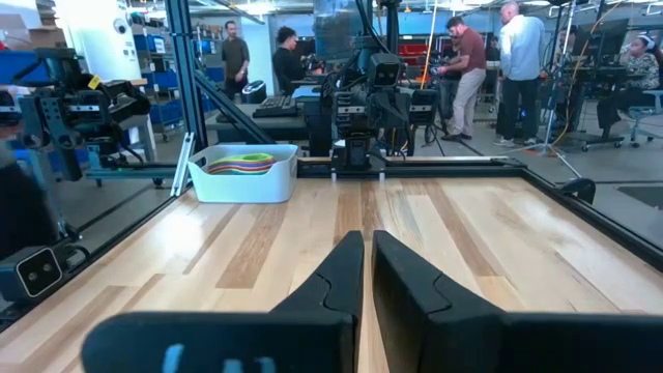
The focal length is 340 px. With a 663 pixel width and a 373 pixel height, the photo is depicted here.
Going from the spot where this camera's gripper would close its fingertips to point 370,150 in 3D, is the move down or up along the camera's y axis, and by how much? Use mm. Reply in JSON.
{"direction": "up", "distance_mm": 105}

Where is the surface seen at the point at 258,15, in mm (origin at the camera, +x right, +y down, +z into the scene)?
(-965, -2172, 4165)

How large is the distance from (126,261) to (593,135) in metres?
5.610

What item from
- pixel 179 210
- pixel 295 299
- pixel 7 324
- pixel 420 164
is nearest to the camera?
pixel 295 299

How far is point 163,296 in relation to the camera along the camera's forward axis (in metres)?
0.380

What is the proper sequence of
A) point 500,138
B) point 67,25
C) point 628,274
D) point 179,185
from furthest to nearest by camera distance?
point 500,138, point 67,25, point 179,185, point 628,274

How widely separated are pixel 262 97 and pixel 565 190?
1.497 metres

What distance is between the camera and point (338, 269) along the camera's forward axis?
76mm

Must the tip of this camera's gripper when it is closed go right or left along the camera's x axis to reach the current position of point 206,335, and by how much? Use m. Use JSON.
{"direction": "left", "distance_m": 0.024}

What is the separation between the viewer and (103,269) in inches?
17.00

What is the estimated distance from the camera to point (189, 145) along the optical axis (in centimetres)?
73.3

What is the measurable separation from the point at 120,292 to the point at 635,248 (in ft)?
2.176

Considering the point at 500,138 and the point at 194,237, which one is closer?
the point at 194,237

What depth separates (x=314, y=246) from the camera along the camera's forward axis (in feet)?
1.587

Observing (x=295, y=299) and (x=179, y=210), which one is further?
(x=179, y=210)

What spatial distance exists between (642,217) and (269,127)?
314.9 centimetres

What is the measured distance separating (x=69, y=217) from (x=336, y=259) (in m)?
3.187

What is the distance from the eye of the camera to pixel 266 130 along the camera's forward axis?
3.686 feet

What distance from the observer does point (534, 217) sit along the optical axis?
1.843 feet

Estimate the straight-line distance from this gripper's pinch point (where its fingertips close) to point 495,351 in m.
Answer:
0.071

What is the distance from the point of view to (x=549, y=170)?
3.614 m

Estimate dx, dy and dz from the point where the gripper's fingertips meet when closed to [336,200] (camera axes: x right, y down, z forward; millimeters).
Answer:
(-10, 3, 534)

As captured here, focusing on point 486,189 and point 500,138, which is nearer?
point 486,189

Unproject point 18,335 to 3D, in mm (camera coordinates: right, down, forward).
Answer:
(-312, 143, 328)

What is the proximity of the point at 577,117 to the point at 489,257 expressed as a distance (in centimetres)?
496.8

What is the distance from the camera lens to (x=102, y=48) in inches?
139.33

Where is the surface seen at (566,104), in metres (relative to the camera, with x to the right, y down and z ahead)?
(2.961, -1.093, 4.277)
